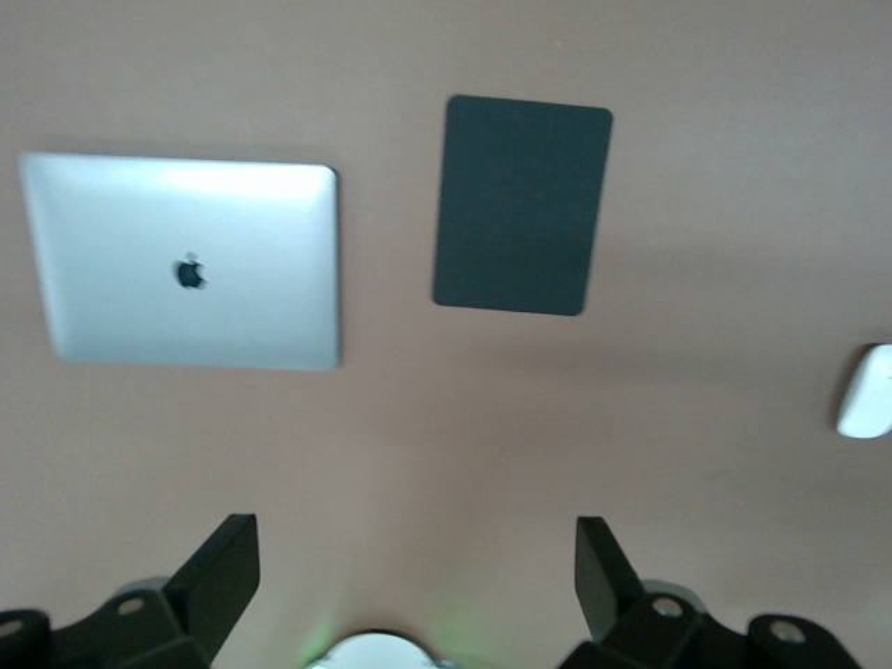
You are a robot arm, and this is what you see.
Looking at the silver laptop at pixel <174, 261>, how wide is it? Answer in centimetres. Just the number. 21.4
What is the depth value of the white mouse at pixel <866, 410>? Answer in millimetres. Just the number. 597
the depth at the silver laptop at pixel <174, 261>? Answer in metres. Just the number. 0.554
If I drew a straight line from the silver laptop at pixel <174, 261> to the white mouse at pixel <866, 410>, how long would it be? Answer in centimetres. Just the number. 76.6
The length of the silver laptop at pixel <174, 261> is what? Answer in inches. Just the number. 12.3
